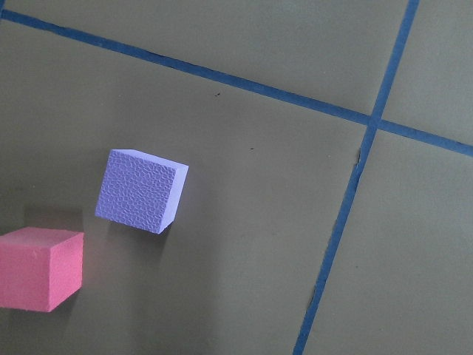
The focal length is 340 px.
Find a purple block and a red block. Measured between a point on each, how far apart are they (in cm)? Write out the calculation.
Purple block: at (142, 184), depth ~ 29.6 cm
Red block: at (40, 258), depth ~ 30.6 cm
Difference in the image plane ~ 11.5 cm
Depth difference = 30.6 - 29.6 = 1.0 cm
Distance = sqrt(difference in the image plane**2 + depth difference**2) = sqrt(11.5**2 + 1.0**2) = 11.5 cm
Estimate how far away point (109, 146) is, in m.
0.355
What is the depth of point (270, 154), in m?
0.349
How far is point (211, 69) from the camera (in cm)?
34.4
